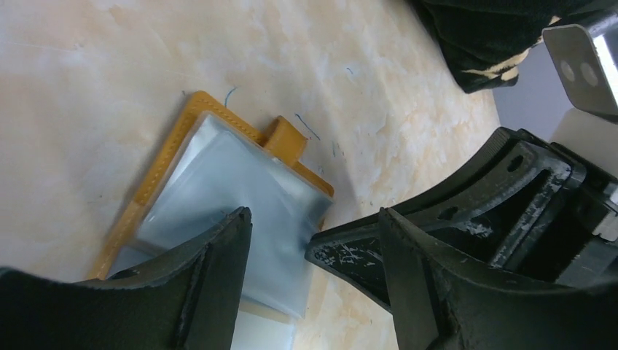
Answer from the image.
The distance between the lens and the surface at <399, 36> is 290 mm.
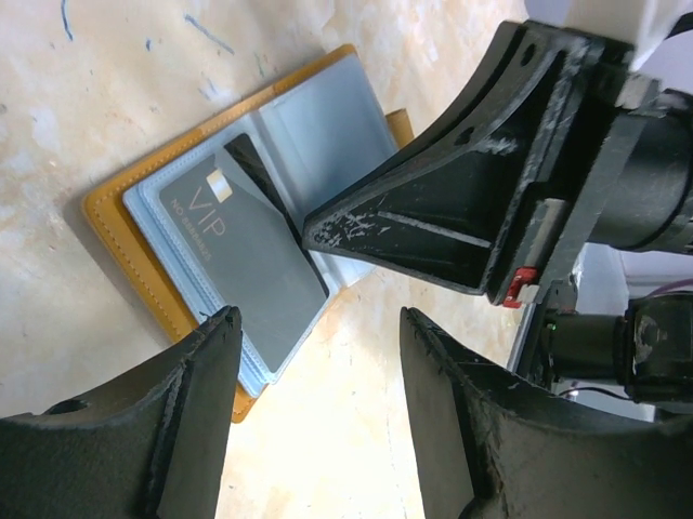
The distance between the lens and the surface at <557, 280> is 184 mm.
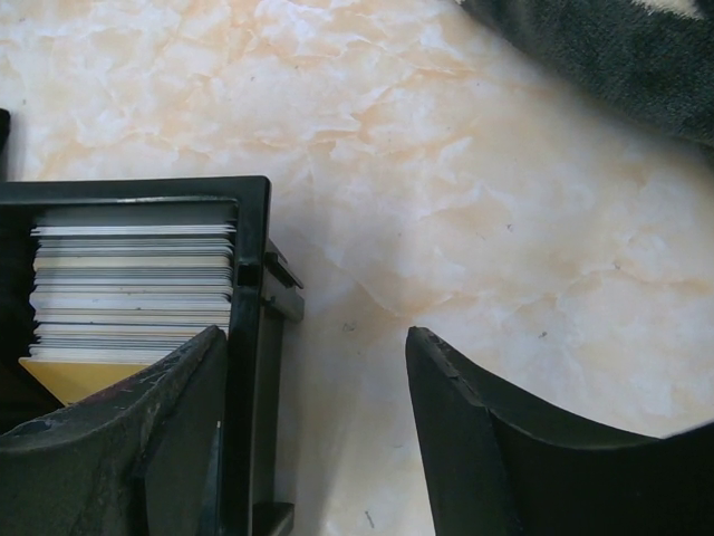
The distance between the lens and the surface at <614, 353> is 215 mm.
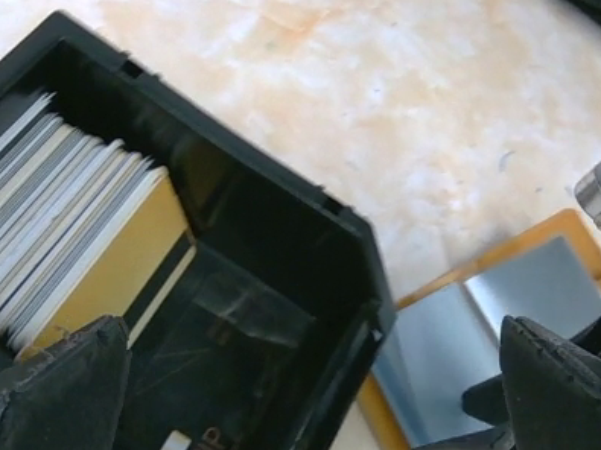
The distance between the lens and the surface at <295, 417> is 249 mm.
